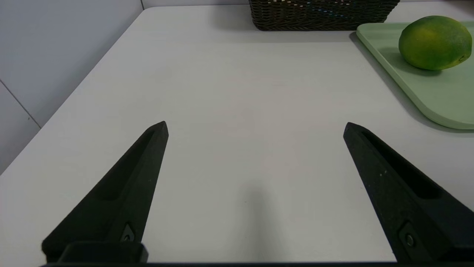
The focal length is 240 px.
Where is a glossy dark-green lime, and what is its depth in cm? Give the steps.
Pixel: (434, 43)
Edges: (435, 15), (435, 70)
Apparent size = 70 - 15 = 55 px
Real size ≈ 6.9 cm
Distance = focal length · real size / apparent size = 240 · 6.9 / 55 = 30.1 cm
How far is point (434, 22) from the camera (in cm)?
29.6
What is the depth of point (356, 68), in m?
0.341
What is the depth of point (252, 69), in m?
0.347
